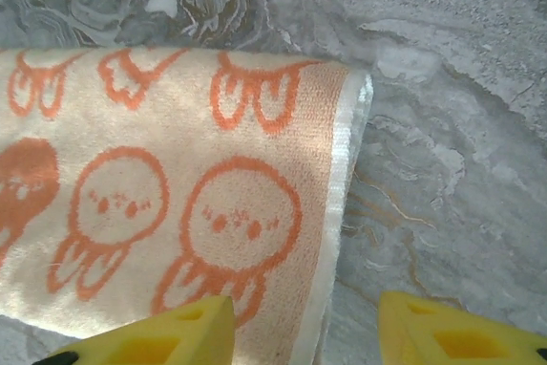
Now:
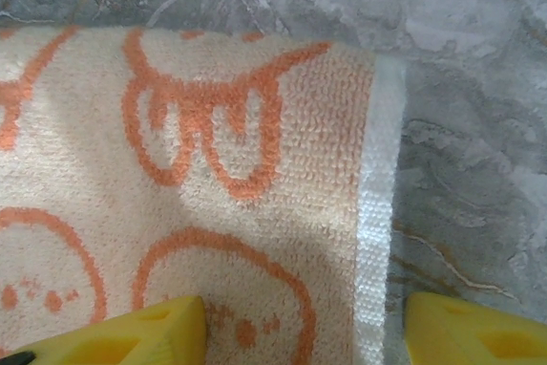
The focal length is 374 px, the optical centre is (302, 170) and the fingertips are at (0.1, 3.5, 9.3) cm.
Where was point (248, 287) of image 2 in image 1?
[263, 197]
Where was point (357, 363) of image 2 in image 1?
[323, 242]
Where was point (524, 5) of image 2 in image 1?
[443, 57]
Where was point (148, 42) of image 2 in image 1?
[232, 54]
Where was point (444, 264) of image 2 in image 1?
[390, 203]
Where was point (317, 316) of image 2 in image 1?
[303, 216]
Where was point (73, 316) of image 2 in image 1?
[142, 220]
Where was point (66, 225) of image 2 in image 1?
[155, 158]
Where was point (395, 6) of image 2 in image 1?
[372, 53]
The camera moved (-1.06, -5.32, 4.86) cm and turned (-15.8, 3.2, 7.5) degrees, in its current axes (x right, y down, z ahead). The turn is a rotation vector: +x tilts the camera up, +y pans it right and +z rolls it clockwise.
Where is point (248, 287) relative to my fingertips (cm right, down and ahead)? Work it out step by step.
Same point in image 1: (263, 197)
Lens distortion: small
Corrected for the turn = (263, 197) rotated by (15.8, -3.2, -7.5) degrees = (238, 99)
Disparity in y = 99 − 287 = -188 px
Pixels from centre = 99 − 170 = -71 px
Depth = (focal length × move down − pixels from centre × move ahead) / disparity = (374 × (-5.32) − (-71) × 4.86) / (-188) = (-1989.68 − (-345.06)) / (-188) = -1644.62 / (-188) = 8.7 cm
Right of the camera = (x − centre x) × depth / focal length = (248 − 302) × 8.7 / 374 = -1.3 cm
Down from the camera = (y − centre y) × depth / focal length = (287 − 170) × 8.7 / 374 = 2.7 cm
From the fingertips = (right, down, depth) − fingertips = (-1.3, 2.7, 8.7) − (0.1, 3.5, 9.3) = (-1.4, -0.8, -0.6) cm
Between the fingers? maybe
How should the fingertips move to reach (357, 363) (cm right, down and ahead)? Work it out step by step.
Same point in image 1: (323, 242)
Lens distortion: small
Corrected for the turn = (323, 242) rotated by (15.8, -3.2, -7.5) degrees = (304, 136)
Disparity in y = 136 − 363 = -227 px
Pixels from centre = 136 − 170 = -34 px
Depth = (focal length × move down − pixels from centre × move ahead) / disparity = (374 × (-5.32) − (-34) × 4.86) / (-227) = (-1989.68 − (-165.24)) / (-227) = -1824.44 / (-227) = 8.0 cm
Right of the camera = (x − centre x) × depth / focal length = (357 − 302) × 8.0 / 374 = 1.2 cm
Down from the camera = (y − centre y) × depth / focal length = (363 − 170) × 8.0 / 374 = 4.1 cm
From the fingertips = (right, down, depth) − fingertips = (1.2, 4.1, 8.0) − (0.1, 3.5, 9.3) = (1.1, 0.6, -1.3) cm
Between the fingers? yes
